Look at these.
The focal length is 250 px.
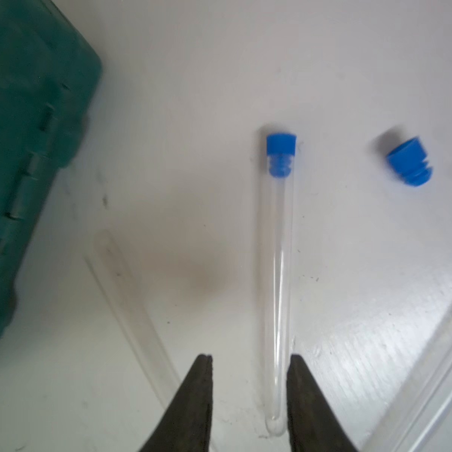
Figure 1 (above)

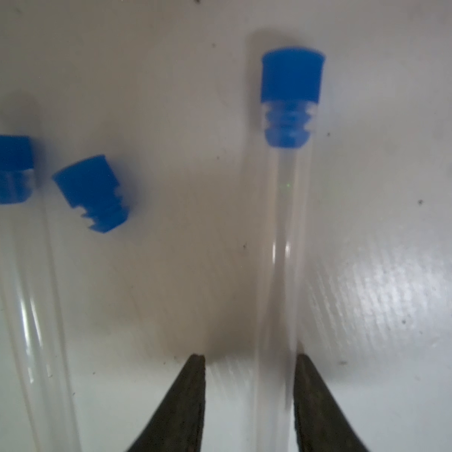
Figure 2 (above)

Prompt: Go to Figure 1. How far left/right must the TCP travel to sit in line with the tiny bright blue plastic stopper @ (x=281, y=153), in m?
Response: right 0.017 m

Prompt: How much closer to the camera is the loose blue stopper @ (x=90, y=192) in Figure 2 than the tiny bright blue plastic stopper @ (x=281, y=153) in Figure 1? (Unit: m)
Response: 0.056 m

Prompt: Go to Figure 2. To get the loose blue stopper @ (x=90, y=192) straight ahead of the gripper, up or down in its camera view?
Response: up

